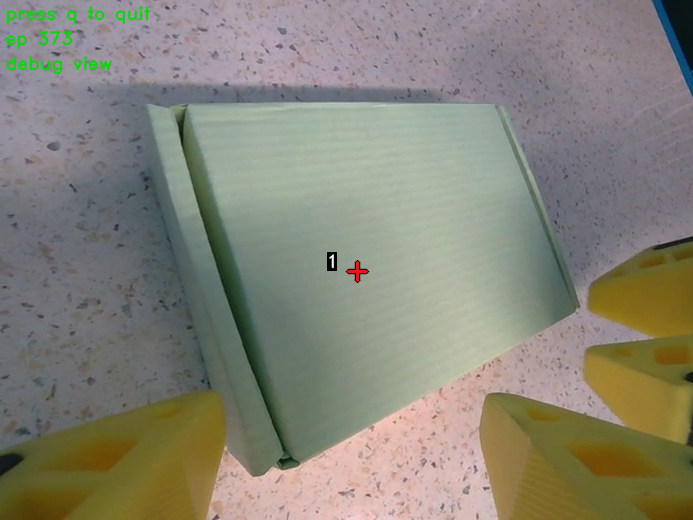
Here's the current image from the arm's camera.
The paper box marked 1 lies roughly 4.8 centimetres from the fingertips.
